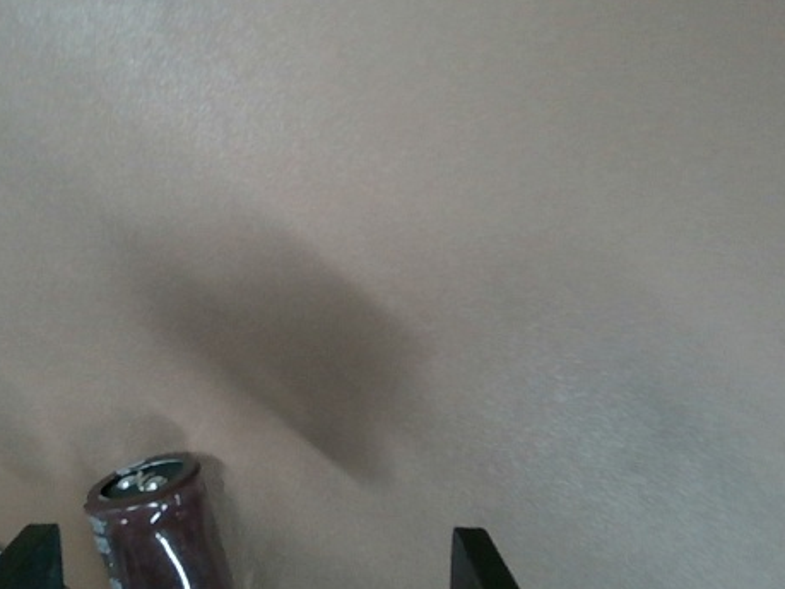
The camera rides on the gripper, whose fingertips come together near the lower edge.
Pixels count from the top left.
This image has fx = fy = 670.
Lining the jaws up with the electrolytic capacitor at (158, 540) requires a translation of 2 cm to the left and 1 cm up.
